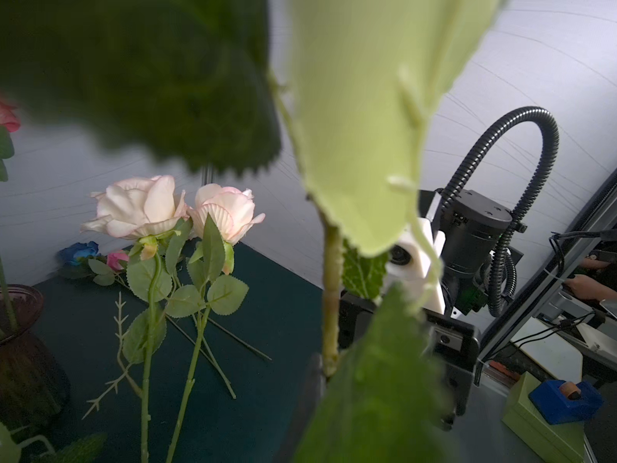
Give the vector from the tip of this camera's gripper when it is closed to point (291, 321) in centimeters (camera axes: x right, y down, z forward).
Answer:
(-4.9, 17.5, 61.3)

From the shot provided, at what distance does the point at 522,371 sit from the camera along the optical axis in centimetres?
68.8

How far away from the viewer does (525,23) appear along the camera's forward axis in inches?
17.90

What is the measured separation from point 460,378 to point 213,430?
0.476m

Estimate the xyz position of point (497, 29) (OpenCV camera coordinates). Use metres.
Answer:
(0.375, -0.374, 0.476)

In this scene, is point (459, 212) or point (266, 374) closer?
point (459, 212)

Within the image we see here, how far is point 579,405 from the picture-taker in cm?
53.2

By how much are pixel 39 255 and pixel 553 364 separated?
1.327 m

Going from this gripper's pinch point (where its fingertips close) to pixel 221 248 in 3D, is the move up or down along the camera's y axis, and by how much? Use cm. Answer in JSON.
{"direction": "up", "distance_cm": 3.4}

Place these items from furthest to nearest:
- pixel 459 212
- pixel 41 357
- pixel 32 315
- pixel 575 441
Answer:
pixel 575 441 → pixel 41 357 → pixel 32 315 → pixel 459 212

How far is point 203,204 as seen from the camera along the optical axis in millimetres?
266

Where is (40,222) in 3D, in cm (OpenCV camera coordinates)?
(-56.8, -2.0, 59.0)

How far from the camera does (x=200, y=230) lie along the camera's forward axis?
274 millimetres

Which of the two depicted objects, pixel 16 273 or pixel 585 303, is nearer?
pixel 585 303

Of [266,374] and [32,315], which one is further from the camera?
[266,374]

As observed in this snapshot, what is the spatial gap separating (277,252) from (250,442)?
1.758ft

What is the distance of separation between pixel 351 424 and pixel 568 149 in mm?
690

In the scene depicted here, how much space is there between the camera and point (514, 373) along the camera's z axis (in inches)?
27.69

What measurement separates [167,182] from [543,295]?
0.771m

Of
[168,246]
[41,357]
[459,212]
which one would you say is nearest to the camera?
[459,212]

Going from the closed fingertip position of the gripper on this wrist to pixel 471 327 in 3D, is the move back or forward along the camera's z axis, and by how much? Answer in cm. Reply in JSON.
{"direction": "forward", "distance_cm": 7.1}

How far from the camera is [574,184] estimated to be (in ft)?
1.625

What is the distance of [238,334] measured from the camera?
25.27 inches

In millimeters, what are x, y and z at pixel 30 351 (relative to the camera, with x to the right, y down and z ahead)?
(-382, 154, 390)

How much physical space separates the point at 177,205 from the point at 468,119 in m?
0.600

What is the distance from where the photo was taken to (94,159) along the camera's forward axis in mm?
631

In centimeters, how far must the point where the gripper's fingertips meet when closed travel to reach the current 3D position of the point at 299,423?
2.6
